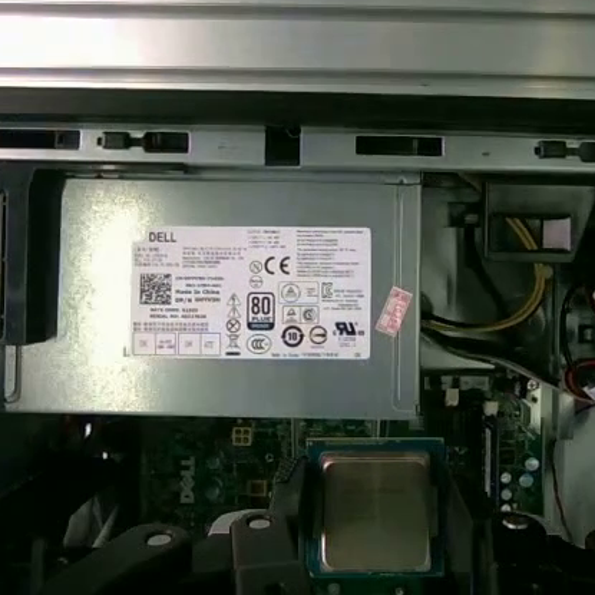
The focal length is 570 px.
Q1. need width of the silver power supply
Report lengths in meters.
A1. 0.106 m

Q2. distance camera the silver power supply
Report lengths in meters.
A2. 0.183 m

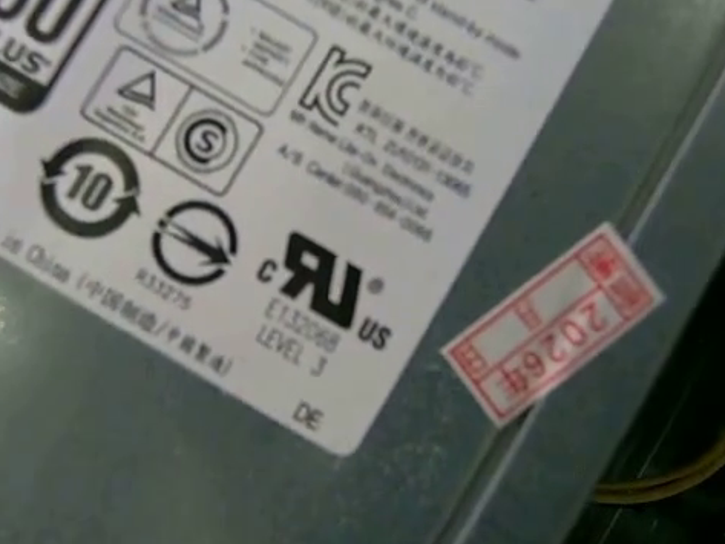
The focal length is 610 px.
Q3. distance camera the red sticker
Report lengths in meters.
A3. 0.042 m

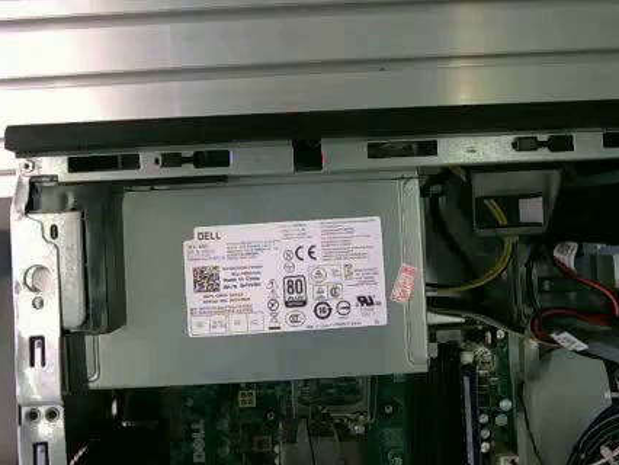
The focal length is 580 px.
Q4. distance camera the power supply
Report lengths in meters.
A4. 0.223 m

